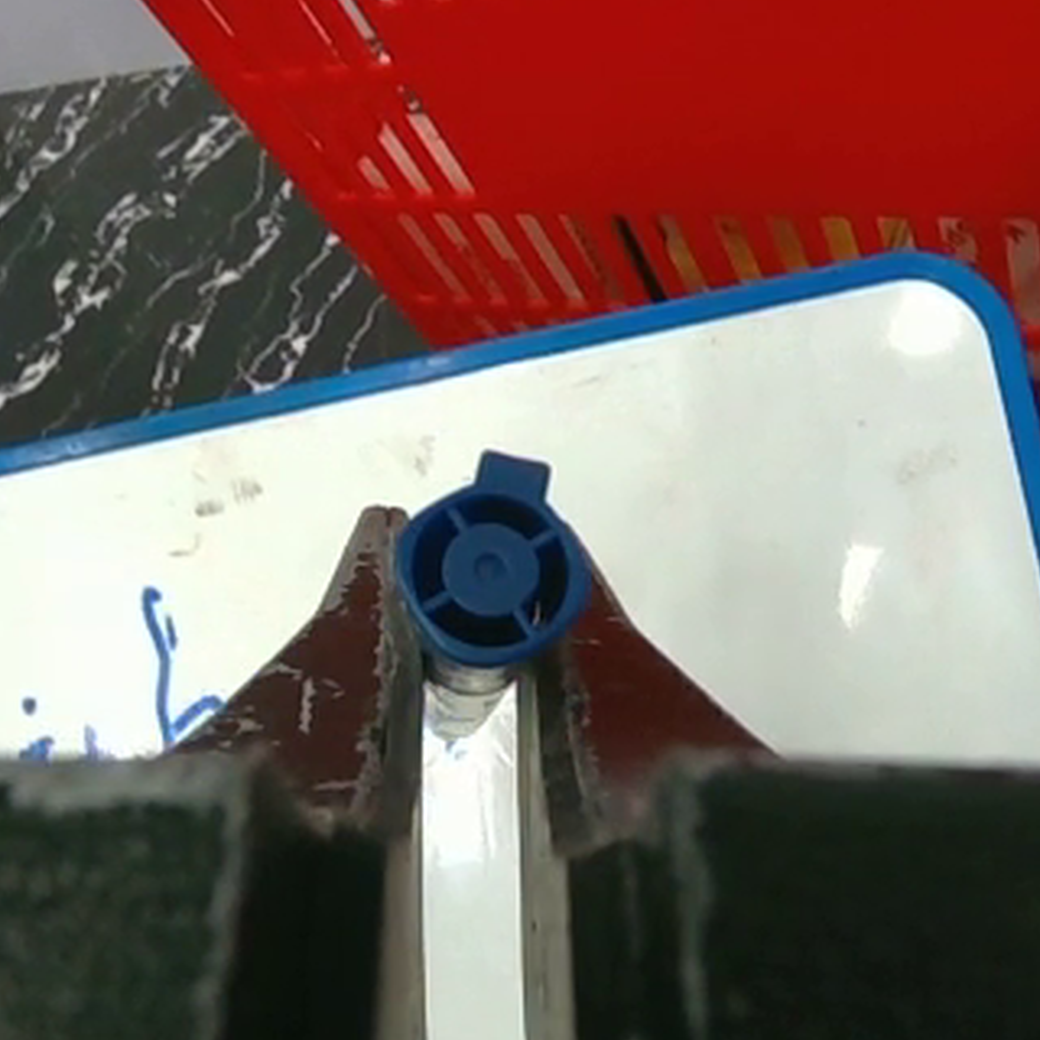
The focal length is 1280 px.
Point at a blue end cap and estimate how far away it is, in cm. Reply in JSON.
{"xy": [498, 580], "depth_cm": 9.9}
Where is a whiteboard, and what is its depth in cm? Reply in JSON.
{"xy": [801, 472], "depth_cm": 24.9}
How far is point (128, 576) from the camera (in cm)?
28.0
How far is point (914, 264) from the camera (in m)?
0.24
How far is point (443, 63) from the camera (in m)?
0.33
